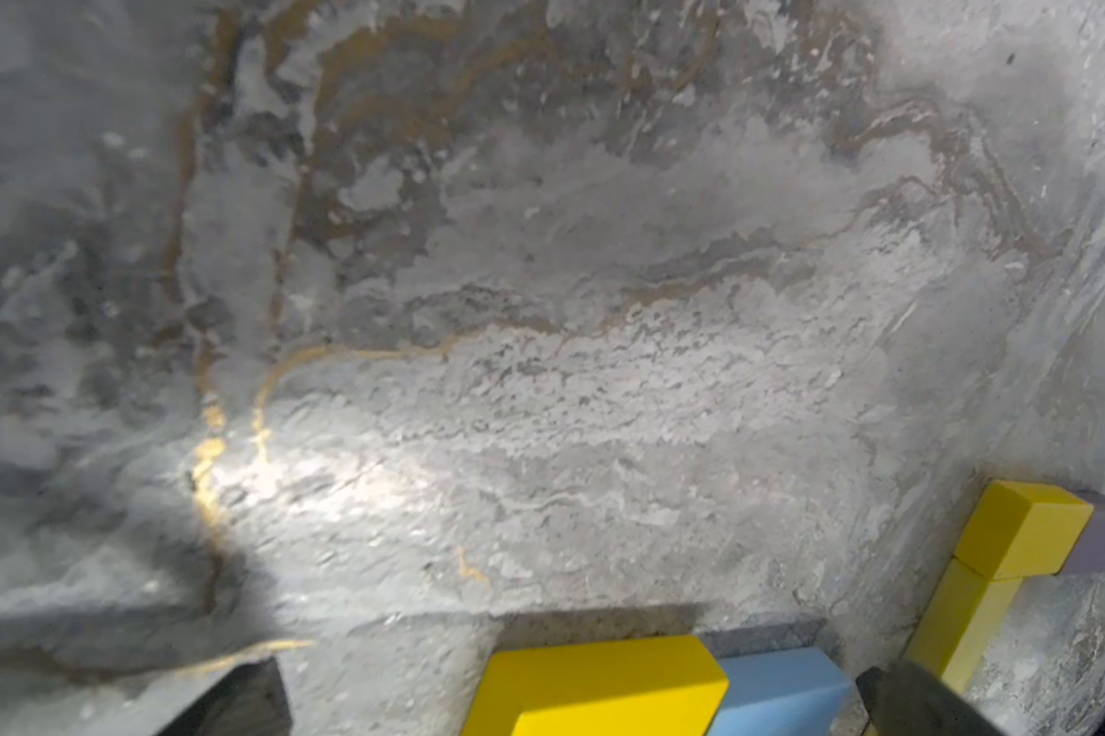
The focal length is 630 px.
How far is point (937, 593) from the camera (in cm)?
23.2
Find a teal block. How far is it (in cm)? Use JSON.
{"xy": [785, 690], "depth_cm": 17.4}
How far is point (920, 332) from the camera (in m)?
0.17
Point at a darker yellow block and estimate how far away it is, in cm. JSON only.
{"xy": [973, 600], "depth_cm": 22.1}
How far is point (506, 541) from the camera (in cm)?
12.1
